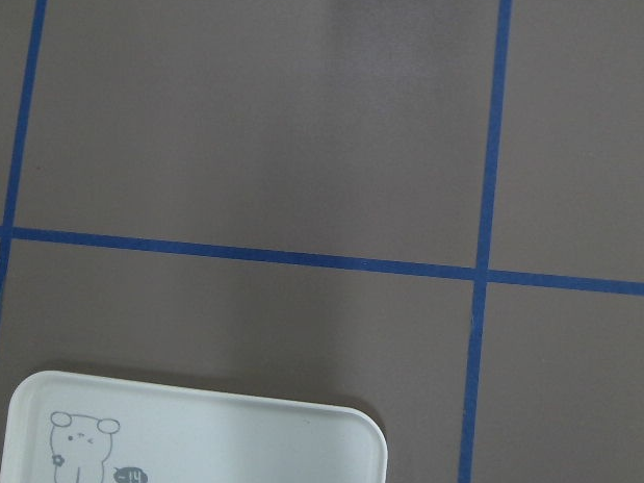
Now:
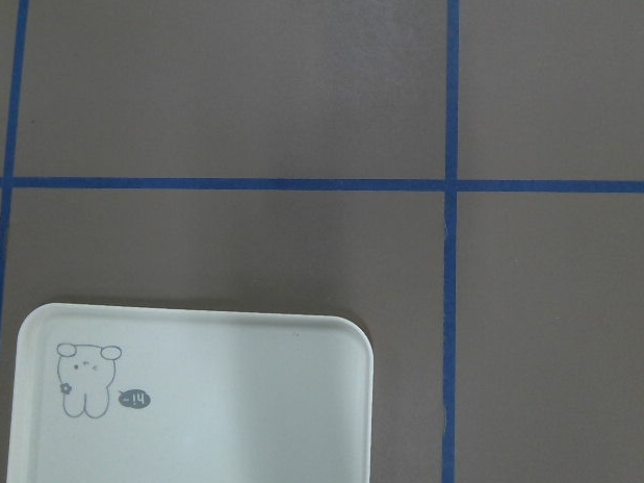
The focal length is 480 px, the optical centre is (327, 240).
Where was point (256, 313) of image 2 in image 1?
[265, 397]
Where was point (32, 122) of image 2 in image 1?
[36, 169]
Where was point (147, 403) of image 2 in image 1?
[144, 482]
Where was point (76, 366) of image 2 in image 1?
[70, 438]
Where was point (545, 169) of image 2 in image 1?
[582, 265]
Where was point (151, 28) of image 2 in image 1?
[170, 78]
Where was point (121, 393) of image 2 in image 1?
[117, 470]
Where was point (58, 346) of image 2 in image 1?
[52, 414]
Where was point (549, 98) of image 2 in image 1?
[592, 190]
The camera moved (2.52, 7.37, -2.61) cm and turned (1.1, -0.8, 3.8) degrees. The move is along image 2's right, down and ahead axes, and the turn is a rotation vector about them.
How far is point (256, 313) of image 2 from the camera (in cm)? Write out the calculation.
Same point in image 1: (265, 397)
Lens distortion: small
Corrected for the turn = (265, 397) rotated by (-1.1, 0.8, -3.8) degrees = (282, 411)
Shift in y = 411 − 313 = 98 px
Pixels from centre = 411 − 240 = 171 px
Depth = (focal length × move down − pixels from centre × move ahead) / shift = (480 × 7.37 − 171 × (-2.61)) / 98 = (3537.6 − (-446.31)) / 98 = 3983.91 / 98 = 40.7 cm
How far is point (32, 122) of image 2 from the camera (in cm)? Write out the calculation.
Same point in image 1: (36, 169)
Lens distortion: small
Corrected for the turn = (36, 169) rotated by (-1.1, 0.8, -3.8) degrees = (42, 198)
Shift in y = 198 − 122 = 76 px
Pixels from centre = 198 − 240 = -42 px
Depth = (focal length × move down − pixels from centre × move ahead) / shift = (480 × 7.37 − (-42) × (-2.61)) / 76 = (3537.6 − 109.62) / 76 = 3427.98 / 76 = 45.1 cm
